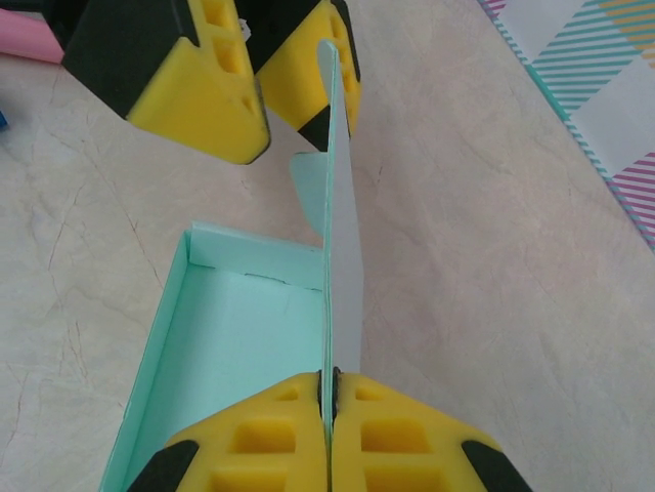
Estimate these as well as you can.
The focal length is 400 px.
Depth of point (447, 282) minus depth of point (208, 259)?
Something like 6.0 cm.
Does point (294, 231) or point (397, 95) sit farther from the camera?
I'd go with point (397, 95).
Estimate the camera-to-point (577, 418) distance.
Close to 28.3 cm.
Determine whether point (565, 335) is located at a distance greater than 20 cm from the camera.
yes
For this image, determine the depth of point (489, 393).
Its depth is about 27.3 cm.
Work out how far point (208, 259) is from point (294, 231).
~6.7 cm
